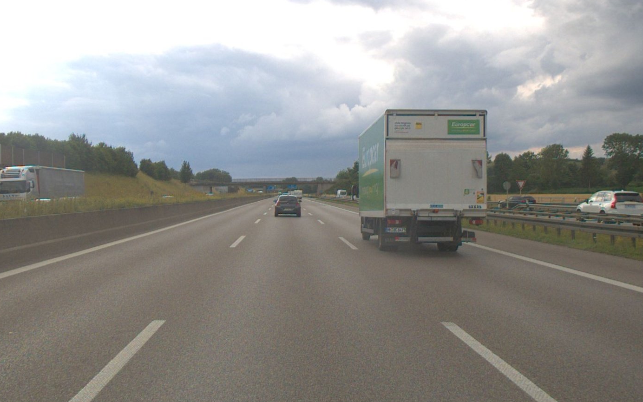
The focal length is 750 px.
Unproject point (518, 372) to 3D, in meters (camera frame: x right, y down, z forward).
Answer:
(1.69, 1.40, 6.53)

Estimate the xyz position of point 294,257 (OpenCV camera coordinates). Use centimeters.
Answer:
(-64, 127, 1783)

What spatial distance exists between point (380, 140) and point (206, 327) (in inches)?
463

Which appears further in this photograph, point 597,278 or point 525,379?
point 597,278

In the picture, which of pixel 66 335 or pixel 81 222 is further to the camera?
pixel 81 222

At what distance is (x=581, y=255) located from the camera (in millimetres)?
19255

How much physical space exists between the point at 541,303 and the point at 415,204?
680cm

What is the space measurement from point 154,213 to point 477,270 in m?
21.1

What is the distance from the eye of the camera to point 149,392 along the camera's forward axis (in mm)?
5757

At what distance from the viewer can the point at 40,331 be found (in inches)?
325

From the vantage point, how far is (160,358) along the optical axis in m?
7.02

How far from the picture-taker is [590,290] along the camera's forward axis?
12206 millimetres

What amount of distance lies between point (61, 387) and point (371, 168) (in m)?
15.8

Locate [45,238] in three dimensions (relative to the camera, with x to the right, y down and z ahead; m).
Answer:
(-6.75, 0.86, 18.16)

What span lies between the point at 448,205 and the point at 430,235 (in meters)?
1.05

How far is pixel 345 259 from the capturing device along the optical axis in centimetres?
1753

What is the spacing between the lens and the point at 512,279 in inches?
538

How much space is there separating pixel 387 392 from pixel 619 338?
3.60 metres

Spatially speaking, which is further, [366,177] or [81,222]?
[366,177]

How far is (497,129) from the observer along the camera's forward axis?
17.6 metres

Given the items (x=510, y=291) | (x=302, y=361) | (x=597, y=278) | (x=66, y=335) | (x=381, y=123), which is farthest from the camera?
(x=381, y=123)

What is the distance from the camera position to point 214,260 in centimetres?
1676

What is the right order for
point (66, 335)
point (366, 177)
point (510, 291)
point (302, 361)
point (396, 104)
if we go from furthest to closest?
1. point (366, 177)
2. point (396, 104)
3. point (510, 291)
4. point (66, 335)
5. point (302, 361)
